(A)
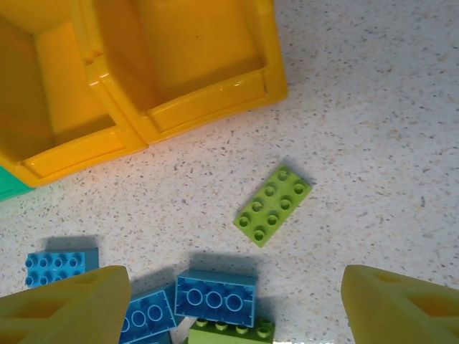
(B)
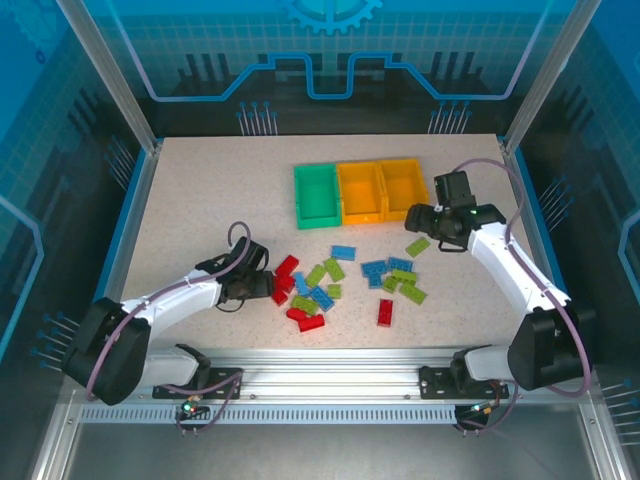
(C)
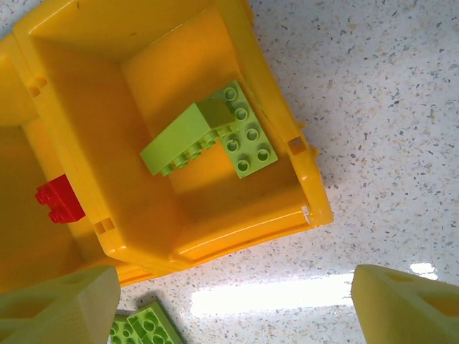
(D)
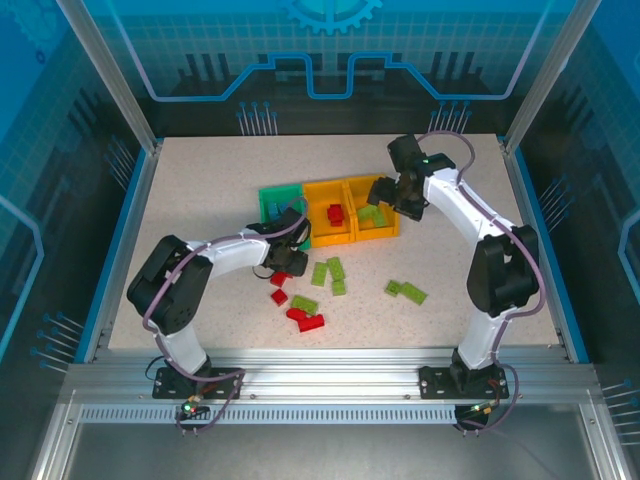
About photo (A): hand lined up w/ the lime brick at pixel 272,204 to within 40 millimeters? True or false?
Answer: false
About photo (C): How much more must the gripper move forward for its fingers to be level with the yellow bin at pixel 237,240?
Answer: Looks like 81 millimeters.
